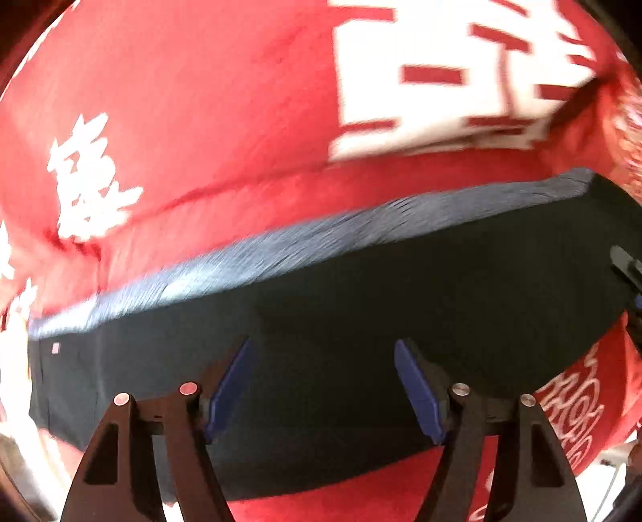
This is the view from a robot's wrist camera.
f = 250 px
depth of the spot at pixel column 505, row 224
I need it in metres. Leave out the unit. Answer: 0.16
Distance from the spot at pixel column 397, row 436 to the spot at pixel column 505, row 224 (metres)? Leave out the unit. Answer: 0.18
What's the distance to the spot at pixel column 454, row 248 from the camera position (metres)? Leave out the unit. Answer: 0.16
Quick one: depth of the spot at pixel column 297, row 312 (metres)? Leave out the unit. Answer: 0.16
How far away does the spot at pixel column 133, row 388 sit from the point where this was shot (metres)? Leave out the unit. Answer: 0.15
